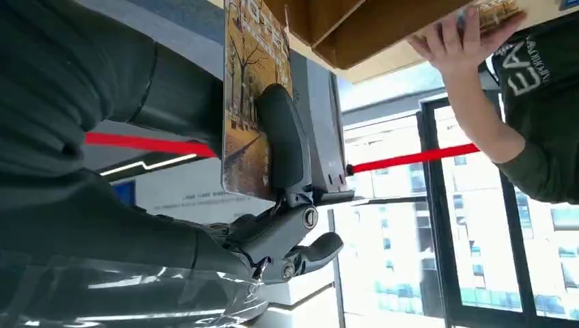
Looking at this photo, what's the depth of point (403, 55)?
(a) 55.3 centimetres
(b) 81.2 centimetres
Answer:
a
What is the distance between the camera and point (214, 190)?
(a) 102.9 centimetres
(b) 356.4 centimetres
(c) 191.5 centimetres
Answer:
b
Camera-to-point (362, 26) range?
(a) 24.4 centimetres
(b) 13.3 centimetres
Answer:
a
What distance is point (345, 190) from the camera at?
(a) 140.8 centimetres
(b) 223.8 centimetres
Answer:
a
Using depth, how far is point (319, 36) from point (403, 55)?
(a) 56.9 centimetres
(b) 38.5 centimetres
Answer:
b
